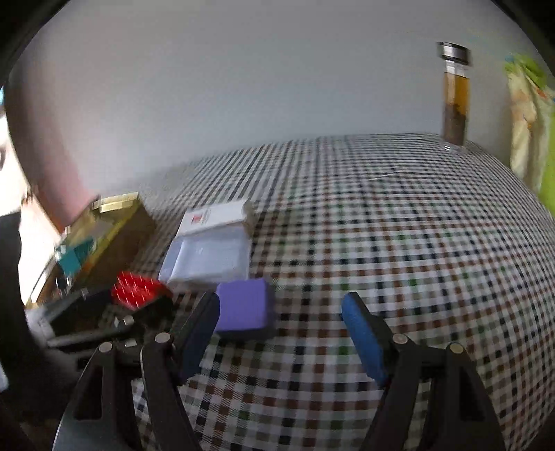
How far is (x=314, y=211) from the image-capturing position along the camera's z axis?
8.53 inches

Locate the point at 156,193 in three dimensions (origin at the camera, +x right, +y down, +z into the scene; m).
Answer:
(-0.240, -0.087, 0.359)

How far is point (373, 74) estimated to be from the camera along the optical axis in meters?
0.282

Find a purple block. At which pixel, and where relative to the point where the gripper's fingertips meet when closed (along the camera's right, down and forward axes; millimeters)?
(245, 309), offset (-23, 9, 0)

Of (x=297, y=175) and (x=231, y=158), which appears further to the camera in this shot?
(x=231, y=158)

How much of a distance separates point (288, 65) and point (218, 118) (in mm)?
178

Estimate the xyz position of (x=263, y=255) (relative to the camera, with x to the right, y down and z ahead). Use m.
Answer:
(-0.014, 0.015, 0.187)

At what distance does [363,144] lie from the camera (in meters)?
0.326

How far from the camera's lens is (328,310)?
0.138 m

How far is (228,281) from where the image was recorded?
0.155m

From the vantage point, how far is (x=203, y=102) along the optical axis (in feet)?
1.161

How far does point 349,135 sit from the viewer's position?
37.2 centimetres

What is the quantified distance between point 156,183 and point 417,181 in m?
0.485

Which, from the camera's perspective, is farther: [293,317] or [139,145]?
[139,145]

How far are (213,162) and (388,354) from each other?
0.425 m

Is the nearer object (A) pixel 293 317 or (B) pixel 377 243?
(A) pixel 293 317

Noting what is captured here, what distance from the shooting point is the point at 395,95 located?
302 mm

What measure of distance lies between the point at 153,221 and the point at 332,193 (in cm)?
23.8
